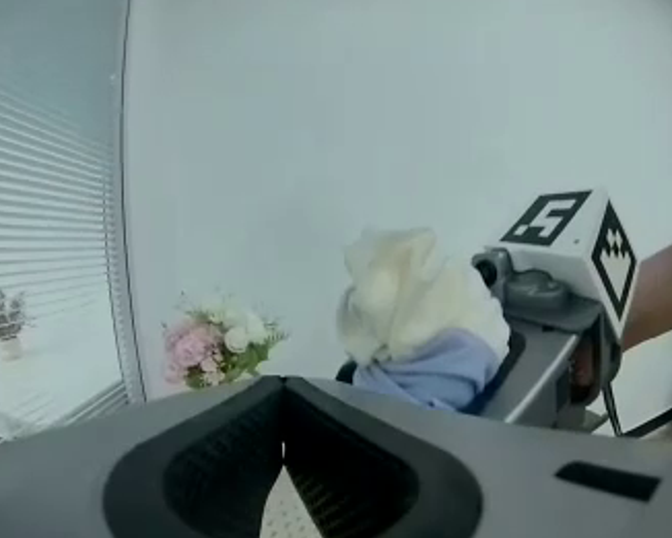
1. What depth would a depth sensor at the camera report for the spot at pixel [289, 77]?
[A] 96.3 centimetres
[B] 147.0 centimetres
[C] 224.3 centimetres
[A] 96.3 centimetres
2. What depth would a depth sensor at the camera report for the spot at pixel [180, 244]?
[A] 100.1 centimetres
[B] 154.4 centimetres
[A] 100.1 centimetres
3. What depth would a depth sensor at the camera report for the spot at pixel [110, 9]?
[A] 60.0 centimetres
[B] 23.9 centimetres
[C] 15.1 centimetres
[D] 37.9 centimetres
[A] 60.0 centimetres
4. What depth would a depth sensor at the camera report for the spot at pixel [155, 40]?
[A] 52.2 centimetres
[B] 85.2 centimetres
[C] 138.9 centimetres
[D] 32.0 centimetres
[B] 85.2 centimetres
